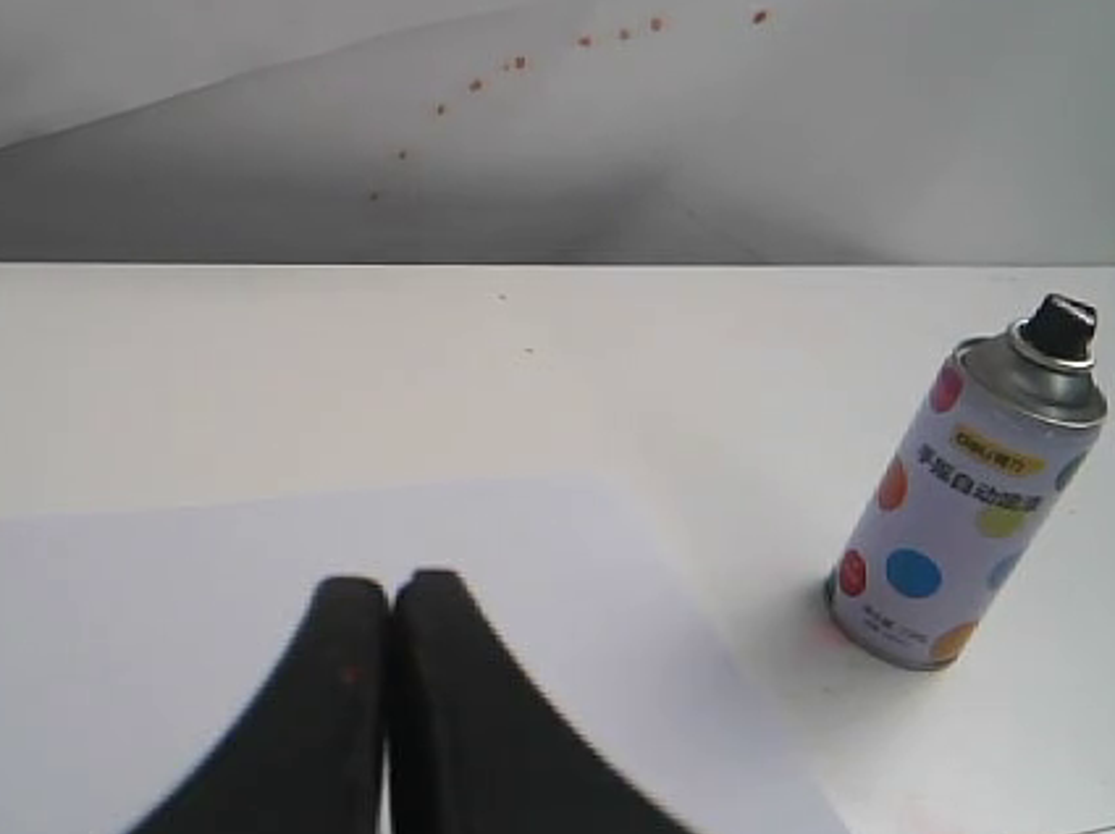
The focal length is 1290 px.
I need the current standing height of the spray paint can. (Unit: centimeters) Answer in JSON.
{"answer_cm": 15.6}
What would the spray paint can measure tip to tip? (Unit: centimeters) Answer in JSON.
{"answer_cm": 16.4}
